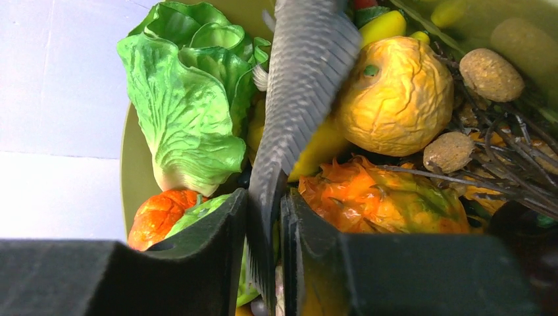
[INFO] the spot at [149, 174] range from camera: 28.3 cm
[INFO] additional distance the spot at [410, 222] beyond the spot at [185, 231]: 3.9 cm
[INFO] the spot at [52, 227] range from camera: 51.6 cm
[INFO] the spot at [86, 188] to the spot at [149, 174] straight line: 39.3 cm
[INFO] the spot at [202, 185] camera range: 24.0 cm
[INFO] lens-to-spot at [86, 188] distance: 57.4 cm
[INFO] the spot at [151, 94] depth from viewpoint: 18.9 cm
